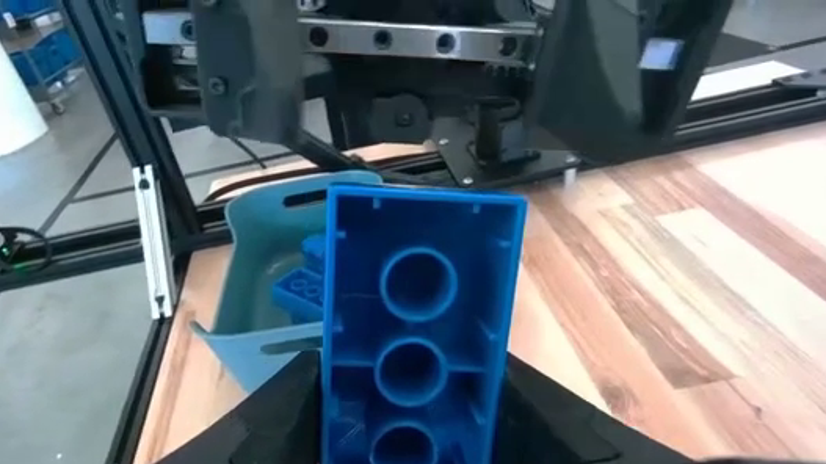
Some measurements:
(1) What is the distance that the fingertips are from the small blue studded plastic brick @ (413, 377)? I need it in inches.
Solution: Roughly 0.5 inches.
